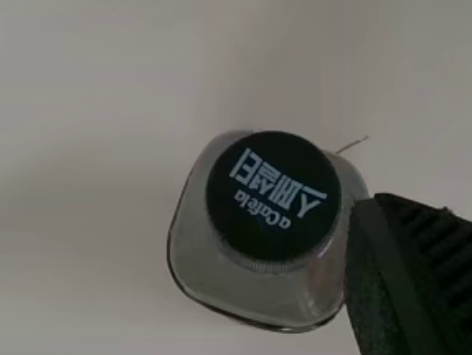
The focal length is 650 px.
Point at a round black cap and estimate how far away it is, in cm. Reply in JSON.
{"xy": [274, 190], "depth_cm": 18.0}
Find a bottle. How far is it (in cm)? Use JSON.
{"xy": [256, 245], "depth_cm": 17.7}
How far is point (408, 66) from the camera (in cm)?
36.3
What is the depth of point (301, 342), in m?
0.326
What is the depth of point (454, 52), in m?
0.363
